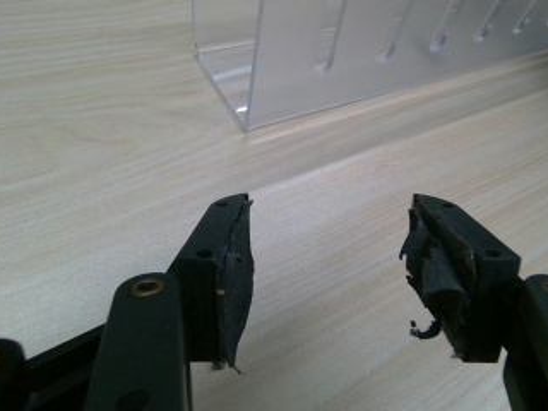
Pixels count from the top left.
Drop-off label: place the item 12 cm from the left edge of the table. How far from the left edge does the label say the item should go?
12 cm
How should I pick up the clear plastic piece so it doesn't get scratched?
Gently, with soft, clean padding.
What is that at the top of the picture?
A clear plastic holder with slots.
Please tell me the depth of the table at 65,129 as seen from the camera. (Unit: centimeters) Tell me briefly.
The table at 65,129 sits 17.3 centimetres from the camera.
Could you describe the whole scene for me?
Two black gripper fingers with torn, worn padding reach in from the bottom of the view over a pale wood-grain surface. Beyond them sits a transparent plastic piece with a row of slots. Nothing is being held between the fingers.
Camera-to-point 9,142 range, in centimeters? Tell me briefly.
From the lens, point 9,142 is about 16.5 centimetres away.
